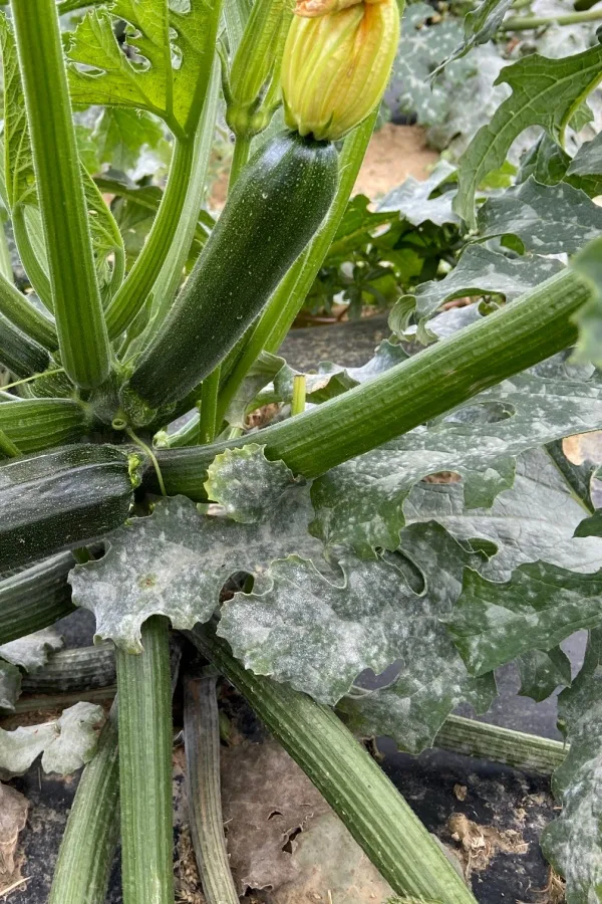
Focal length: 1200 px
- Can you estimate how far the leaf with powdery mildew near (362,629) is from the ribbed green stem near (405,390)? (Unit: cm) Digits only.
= 12.8
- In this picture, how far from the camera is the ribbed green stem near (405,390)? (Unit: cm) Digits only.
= 55.6
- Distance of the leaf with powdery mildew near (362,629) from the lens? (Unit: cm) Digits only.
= 60.3
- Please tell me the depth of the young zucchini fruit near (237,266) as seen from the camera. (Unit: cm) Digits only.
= 56.4
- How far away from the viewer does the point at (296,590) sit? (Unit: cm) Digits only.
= 60.4
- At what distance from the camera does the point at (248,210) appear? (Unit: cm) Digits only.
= 54.9
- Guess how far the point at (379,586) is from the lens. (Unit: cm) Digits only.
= 61.8
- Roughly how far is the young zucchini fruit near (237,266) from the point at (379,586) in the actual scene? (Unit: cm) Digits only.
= 18.0
